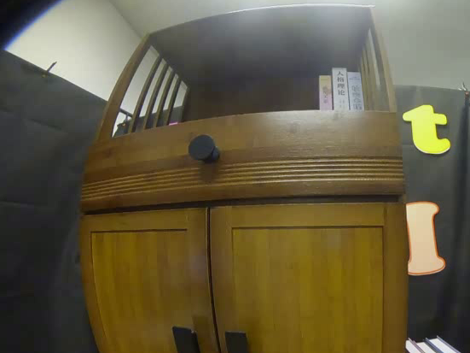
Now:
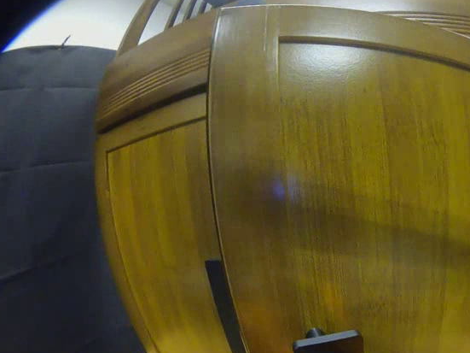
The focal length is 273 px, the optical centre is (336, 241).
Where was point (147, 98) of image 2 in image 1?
[125, 198]
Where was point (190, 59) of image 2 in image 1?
[159, 176]
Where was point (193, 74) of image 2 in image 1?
[161, 191]
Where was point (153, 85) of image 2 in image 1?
[131, 189]
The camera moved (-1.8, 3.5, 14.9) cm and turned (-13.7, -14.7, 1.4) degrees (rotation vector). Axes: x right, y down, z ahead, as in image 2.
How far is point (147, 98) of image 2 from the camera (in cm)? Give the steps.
In image 1: (125, 198)
Lens distortion: too large to triangulate
Depth by eye ≈ 21.1 cm
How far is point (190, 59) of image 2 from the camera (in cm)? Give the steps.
In image 1: (159, 176)
Lens distortion: too large to triangulate
Depth by eye ≈ 19.3 cm
